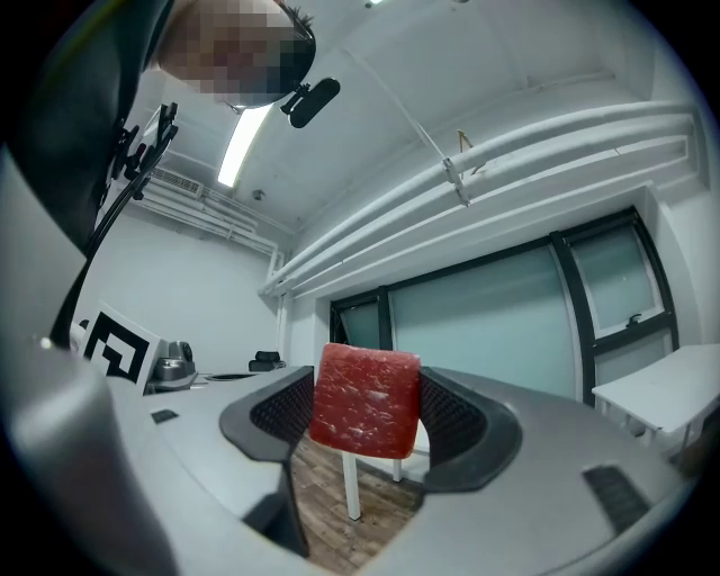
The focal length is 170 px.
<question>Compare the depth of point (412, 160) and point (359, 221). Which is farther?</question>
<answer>point (412, 160)</answer>
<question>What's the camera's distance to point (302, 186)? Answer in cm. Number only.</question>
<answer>221</answer>
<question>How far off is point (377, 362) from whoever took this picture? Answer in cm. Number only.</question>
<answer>11</answer>
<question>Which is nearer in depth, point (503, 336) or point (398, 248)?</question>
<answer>point (503, 336)</answer>
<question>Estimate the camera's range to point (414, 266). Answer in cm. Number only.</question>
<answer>143</answer>
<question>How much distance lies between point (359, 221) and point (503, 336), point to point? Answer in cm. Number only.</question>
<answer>141</answer>
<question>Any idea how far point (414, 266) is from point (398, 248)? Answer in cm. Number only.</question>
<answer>23</answer>
